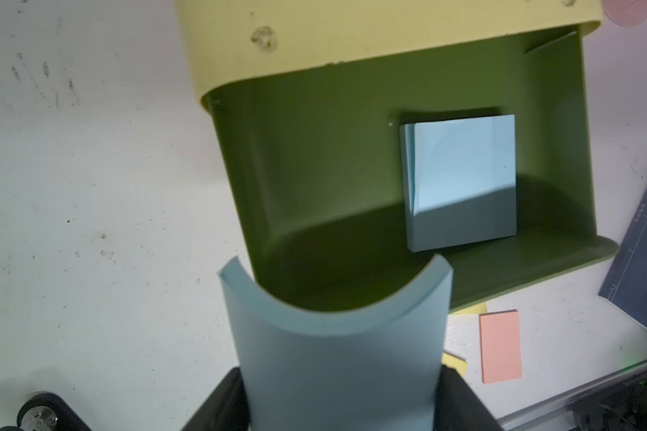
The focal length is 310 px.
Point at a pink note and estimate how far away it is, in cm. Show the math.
Pixel: (500, 325)
Opposite edges: (498, 312), (502, 380)
Span in pixels = √((502 - 498)² + (380 - 312)²) = 68 px
Actual span ≈ 7.8 cm
Depth = focal length · actual span / span in pixels = 310 · 7.8 / 68 = 35.6 cm
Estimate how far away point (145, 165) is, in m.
0.31
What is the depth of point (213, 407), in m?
0.07
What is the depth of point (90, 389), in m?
0.30
